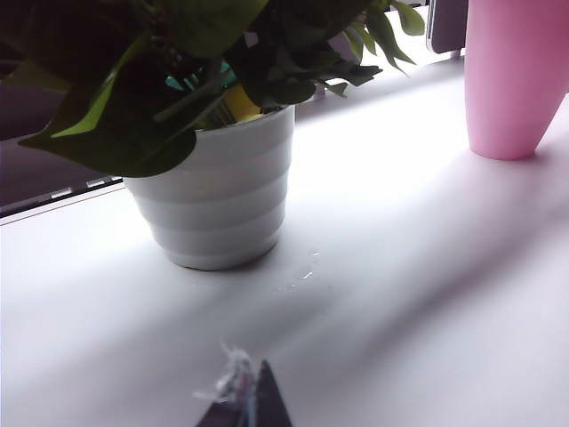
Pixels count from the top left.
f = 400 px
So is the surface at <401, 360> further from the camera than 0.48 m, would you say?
No.
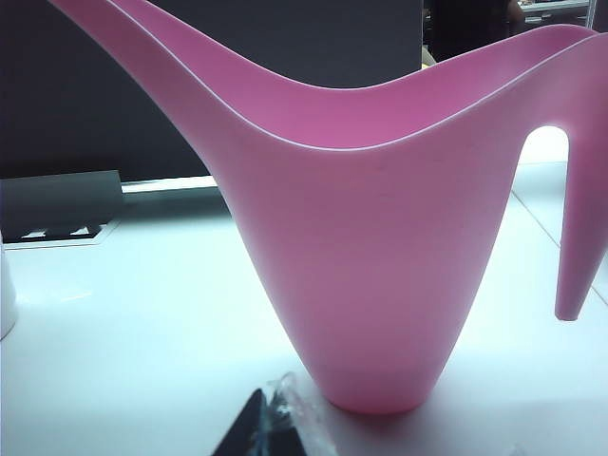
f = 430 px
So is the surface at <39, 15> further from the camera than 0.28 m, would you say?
Yes.
